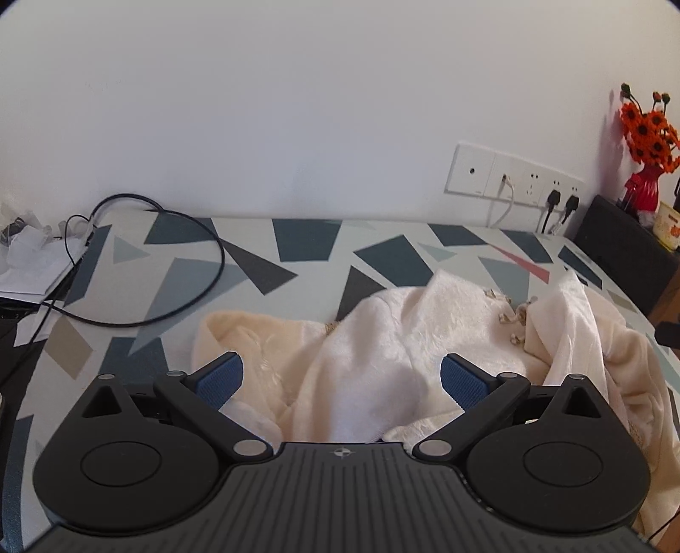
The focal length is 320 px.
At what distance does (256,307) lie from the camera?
1.062 ft

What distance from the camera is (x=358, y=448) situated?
62 mm

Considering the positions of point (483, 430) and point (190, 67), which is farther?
point (190, 67)

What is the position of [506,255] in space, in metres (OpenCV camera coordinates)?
(0.297, -0.044, 0.518)

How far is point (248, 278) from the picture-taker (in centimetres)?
35.8

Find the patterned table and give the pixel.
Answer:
(306, 251)

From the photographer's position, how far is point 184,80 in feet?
1.12

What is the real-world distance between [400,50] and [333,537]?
0.53 meters

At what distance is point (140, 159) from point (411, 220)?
47.8 cm

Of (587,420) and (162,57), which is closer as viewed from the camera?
(587,420)

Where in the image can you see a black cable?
(222,258)

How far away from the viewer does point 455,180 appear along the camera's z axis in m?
0.54

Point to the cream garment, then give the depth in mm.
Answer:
(395, 353), 200 mm

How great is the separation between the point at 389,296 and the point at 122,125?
0.45 m

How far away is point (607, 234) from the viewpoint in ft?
1.85

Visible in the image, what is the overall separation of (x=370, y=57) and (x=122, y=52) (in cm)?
37.3

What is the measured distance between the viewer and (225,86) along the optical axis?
366 millimetres

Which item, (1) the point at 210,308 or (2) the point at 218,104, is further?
(2) the point at 218,104

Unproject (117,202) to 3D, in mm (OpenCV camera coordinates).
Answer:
(-353, -121, 395)

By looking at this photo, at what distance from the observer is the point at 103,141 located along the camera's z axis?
34.5 centimetres
